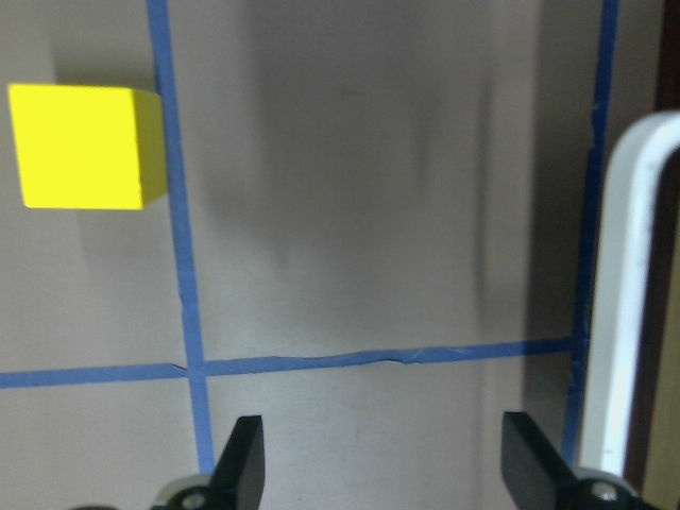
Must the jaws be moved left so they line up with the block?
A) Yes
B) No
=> A
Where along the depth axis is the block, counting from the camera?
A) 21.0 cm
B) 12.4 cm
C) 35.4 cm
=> A
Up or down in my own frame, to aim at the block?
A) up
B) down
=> A
